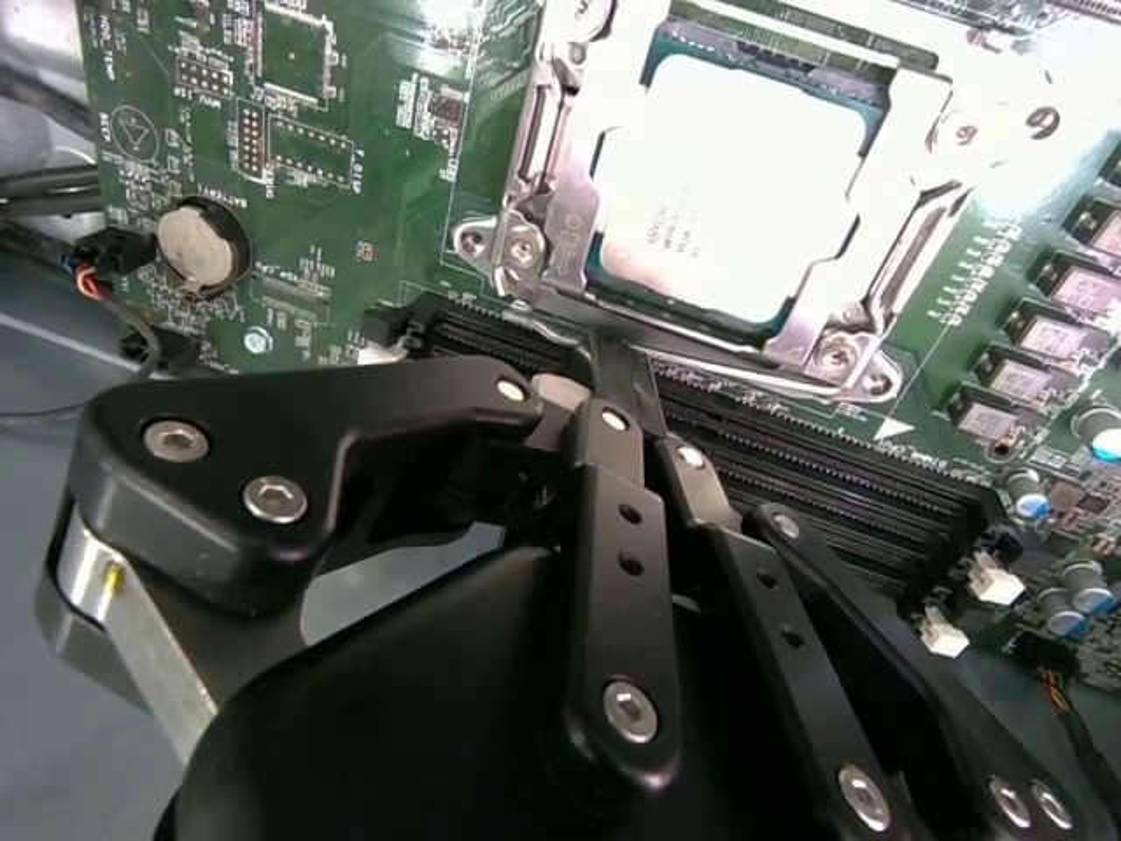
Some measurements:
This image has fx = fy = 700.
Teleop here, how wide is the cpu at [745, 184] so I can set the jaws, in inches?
Roughly 1.8 in

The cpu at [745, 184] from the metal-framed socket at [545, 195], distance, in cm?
Roughly 3.9 cm

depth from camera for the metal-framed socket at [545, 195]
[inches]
Roughly 5.6 in

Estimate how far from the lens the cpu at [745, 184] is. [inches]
Roughly 5.1 in

